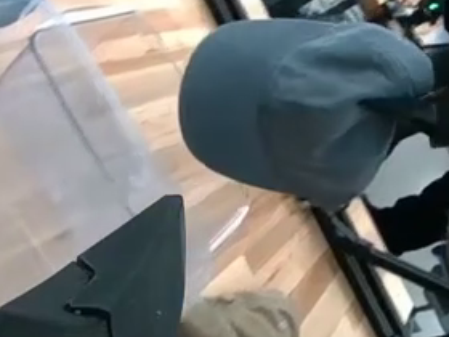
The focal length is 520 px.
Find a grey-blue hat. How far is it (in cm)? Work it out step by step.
Position in the image: (303, 106)
Opposite edges: (274, 189), (326, 22)
Size in pixels = √((326 − 274)² + (189 − 22)²) = 175 px
Real size ≈ 13.9 cm
Depth = focal length × real size / size in pixels = 520 × 13.9 / 175 = 41.3 cm
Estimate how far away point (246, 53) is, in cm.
40.4
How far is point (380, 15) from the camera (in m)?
1.76
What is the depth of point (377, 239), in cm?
100.2
